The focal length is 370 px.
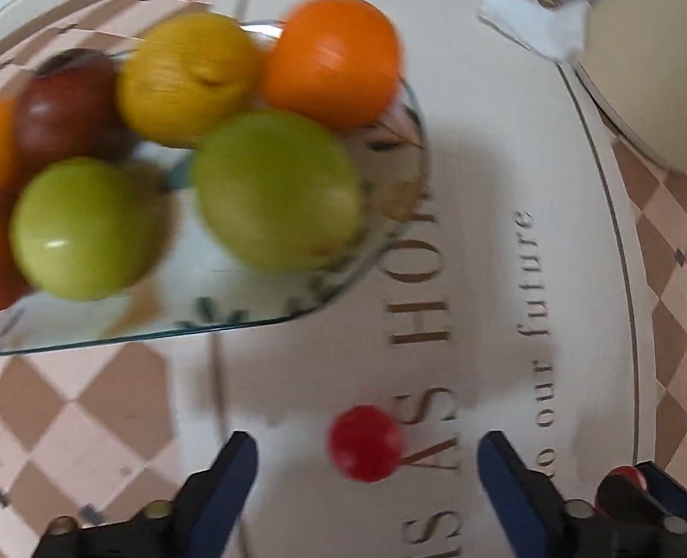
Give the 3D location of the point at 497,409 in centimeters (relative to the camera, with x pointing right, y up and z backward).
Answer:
(7.1, -5.9, -14.9)

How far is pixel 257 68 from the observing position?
122 mm

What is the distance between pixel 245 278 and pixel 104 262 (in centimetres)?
5.6

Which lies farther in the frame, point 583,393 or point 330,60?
point 583,393

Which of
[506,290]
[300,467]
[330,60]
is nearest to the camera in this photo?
[330,60]

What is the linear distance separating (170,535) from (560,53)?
332 mm

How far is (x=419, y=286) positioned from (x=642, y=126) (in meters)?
0.213

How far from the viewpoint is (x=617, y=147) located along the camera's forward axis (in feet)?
0.639

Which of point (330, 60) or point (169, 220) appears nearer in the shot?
point (330, 60)

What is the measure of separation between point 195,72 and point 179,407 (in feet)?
0.441

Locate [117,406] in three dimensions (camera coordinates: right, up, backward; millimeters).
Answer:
(-105, -53, -137)

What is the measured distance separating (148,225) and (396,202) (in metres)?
0.108

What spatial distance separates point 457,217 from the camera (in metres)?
0.168

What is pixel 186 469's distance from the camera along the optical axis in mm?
133

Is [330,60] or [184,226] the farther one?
[184,226]

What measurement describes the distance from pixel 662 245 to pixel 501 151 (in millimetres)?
140

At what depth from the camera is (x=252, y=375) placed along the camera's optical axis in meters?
0.145

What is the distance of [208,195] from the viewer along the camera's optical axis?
0.106 metres

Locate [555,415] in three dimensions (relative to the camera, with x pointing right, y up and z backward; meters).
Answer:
(0.106, -0.065, -0.150)

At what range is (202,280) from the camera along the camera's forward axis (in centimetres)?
14.1

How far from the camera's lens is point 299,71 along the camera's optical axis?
114 millimetres

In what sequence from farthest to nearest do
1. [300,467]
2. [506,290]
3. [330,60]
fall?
[506,290] > [300,467] > [330,60]

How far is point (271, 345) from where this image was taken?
14.8 cm
